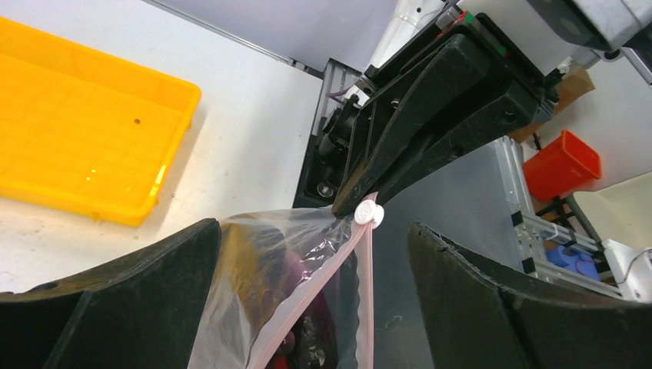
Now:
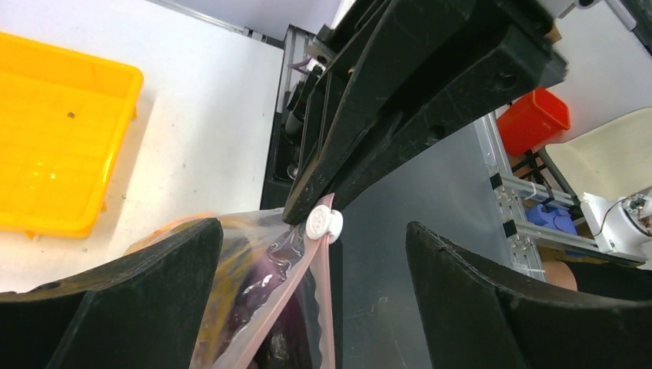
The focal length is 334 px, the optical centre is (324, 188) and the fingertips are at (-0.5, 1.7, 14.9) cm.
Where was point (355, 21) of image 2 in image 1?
[399, 66]
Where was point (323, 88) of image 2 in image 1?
[368, 113]
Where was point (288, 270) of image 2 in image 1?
[337, 247]
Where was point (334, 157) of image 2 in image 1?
[379, 165]
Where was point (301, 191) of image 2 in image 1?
[350, 190]
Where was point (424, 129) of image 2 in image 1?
[448, 148]
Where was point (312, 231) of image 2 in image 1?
[360, 218]
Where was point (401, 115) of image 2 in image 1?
[431, 137]
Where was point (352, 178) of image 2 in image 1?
[391, 182]
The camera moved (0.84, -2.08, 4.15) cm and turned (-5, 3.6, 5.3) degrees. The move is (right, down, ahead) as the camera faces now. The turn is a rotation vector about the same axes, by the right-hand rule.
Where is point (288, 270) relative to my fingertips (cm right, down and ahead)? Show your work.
Match in image 1: (337, 247)
Lens distortion: small
Corrected for the turn = (337, 247) rotated by (5, -3.6, -5.3) degrees = (320, 217)
Disparity in y = 217 - 270 = -53 px
Pixels from centre = 217 - 188 = 29 px
Depth = (focal length × move down - pixels from centre × move ahead) / disparity = (334 × (-2.08) - 29 × 4.15) / (-53) = (-694.72 - 120.35) / (-53) = -815.07 / (-53) = 15.4 cm
Right of the camera = (x - centre x) × depth / focal length = (288 - 324) × 15.4 / 334 = -1.7 cm
Down from the camera = (y - centre y) × depth / focal length = (270 - 188) × 15.4 / 334 = 3.8 cm
Offset = (right, down, depth) - fingertips = (-1.7, 3.8, 15.4) - (-0.5, 1.7, 14.9) = (-1.2, 2.1, 0.5) cm
Between the fingers? maybe
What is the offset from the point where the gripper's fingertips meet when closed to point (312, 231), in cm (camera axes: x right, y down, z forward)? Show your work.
Match in image 1: (360, 218)
Lens distortion: small
Corrected for the turn = (360, 218) rotated by (5, -3.6, -5.3) degrees = (340, 186)
Disparity in y = 186 - 231 = -45 px
Pixels from centre = 186 - 188 = -2 px
Depth = (focal length × move down - pixels from centre × move ahead) / disparity = (334 × (-2.08) - (-2) × 4.15) / (-45) = (-694.72 - (-8.3)) / (-45) = -686.42 / (-45) = 15.3 cm
Right of the camera = (x - centre x) × depth / focal length = (312 - 324) × 15.3 / 334 = -0.5 cm
Down from the camera = (y - centre y) × depth / focal length = (231 - 188) × 15.3 / 334 = 2.0 cm
Offset = (right, down, depth) - fingertips = (-0.5, 2.0, 15.3) - (-0.5, 1.7, 14.9) = (0.0, 0.3, 0.4) cm
Between the fingers? yes
